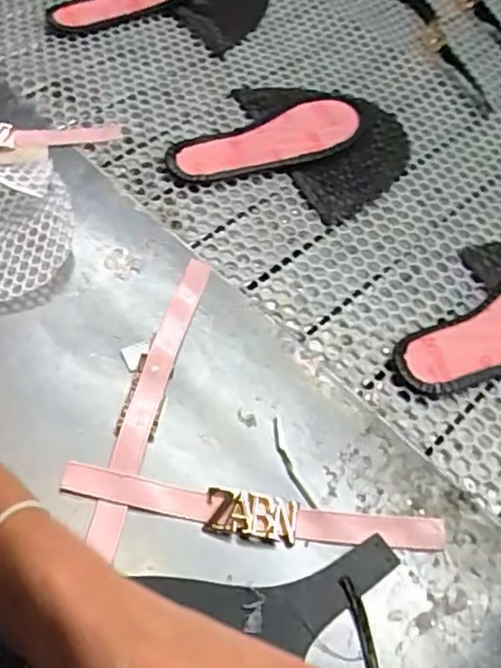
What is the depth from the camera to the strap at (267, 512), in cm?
42.2
